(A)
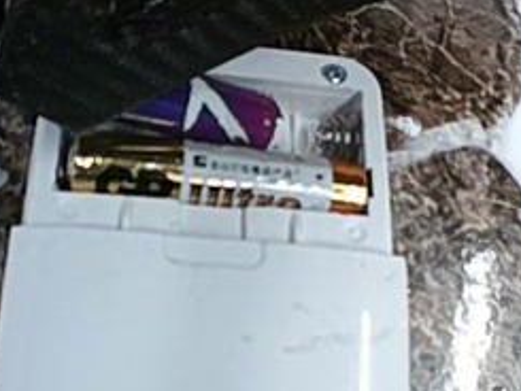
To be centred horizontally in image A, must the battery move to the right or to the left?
right
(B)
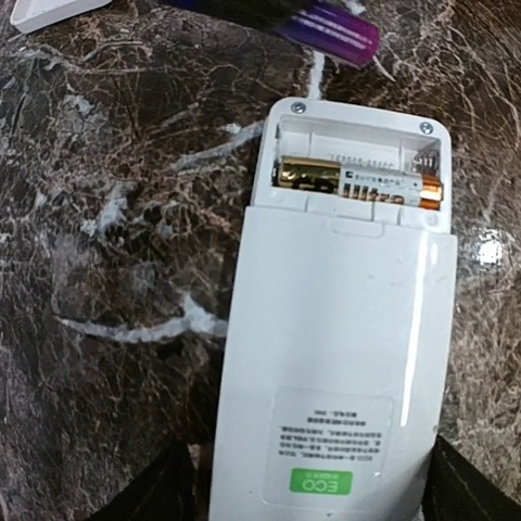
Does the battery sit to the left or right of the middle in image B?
right
